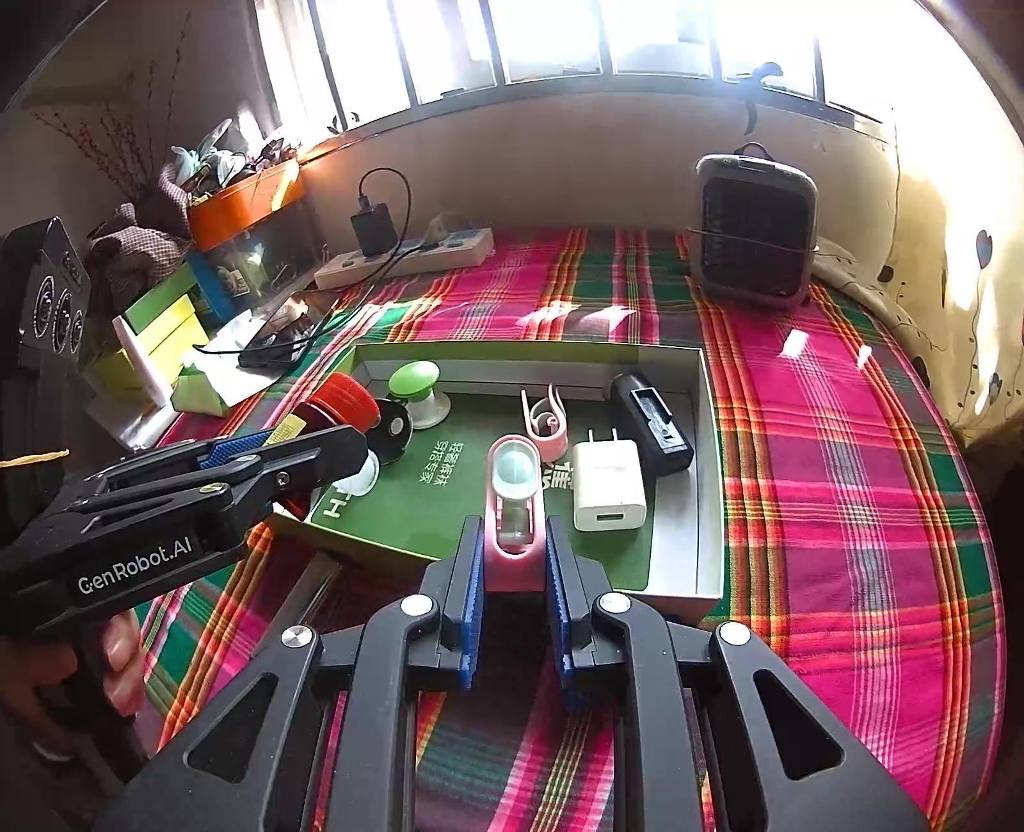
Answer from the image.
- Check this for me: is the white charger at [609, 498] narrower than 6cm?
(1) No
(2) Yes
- 2
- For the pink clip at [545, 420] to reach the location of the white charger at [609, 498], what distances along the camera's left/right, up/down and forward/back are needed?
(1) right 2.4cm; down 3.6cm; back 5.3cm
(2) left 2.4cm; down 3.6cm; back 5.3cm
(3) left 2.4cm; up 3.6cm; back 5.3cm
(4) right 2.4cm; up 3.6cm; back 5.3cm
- 1
